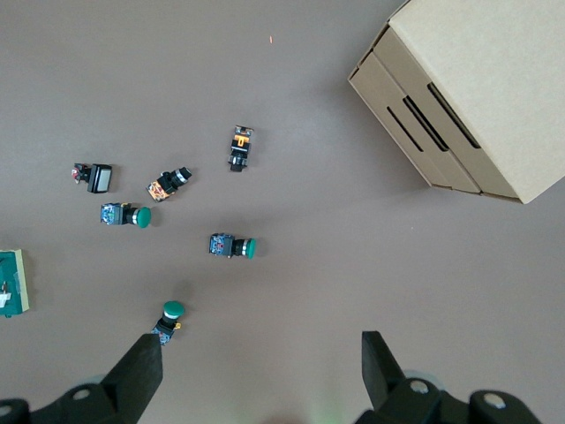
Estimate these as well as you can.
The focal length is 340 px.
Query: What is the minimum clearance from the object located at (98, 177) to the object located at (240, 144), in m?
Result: 0.212
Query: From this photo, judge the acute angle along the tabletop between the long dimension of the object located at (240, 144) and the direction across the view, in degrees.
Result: 77
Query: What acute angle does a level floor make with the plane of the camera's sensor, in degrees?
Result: 9
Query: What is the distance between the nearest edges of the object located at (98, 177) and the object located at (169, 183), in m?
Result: 0.071
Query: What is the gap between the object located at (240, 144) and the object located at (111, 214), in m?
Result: 0.165
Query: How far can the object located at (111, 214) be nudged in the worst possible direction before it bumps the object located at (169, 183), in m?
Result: 0.022
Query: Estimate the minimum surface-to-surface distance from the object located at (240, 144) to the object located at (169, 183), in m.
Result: 0.069
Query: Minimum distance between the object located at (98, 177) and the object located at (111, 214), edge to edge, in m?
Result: 0.020
